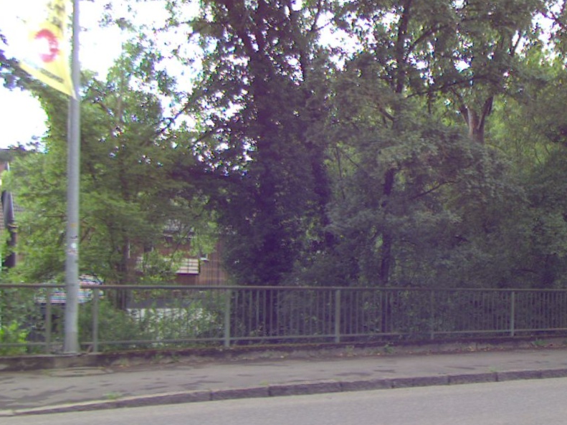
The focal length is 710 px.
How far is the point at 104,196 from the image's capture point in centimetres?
1422

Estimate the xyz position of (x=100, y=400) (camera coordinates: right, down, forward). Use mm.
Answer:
(-2007, 2002, 7846)

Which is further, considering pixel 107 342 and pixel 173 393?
pixel 107 342

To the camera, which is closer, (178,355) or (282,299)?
(178,355)

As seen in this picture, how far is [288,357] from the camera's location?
11.4 metres

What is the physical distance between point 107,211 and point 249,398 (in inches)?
218

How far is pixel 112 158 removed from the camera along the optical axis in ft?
58.6

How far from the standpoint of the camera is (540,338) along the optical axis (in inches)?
577

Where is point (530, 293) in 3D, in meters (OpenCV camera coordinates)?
(5.41, 1.68, 14.97)

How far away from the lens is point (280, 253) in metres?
18.0

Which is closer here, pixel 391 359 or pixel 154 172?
pixel 391 359

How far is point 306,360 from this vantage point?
1097cm

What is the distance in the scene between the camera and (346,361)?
1075cm

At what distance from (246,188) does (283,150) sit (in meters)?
1.33

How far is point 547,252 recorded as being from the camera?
17.1 m

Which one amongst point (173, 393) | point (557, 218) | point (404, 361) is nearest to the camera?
point (173, 393)

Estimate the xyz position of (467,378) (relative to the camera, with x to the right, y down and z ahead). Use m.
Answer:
(2.69, 2.32, 9.98)

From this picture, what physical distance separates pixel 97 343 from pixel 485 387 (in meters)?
5.96

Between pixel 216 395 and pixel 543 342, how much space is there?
28.0ft

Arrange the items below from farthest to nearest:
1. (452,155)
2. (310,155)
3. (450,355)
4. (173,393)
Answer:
(310,155) > (452,155) > (450,355) > (173,393)

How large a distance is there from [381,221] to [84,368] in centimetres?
584

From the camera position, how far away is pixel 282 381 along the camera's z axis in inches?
348

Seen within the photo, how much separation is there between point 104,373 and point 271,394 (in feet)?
8.27
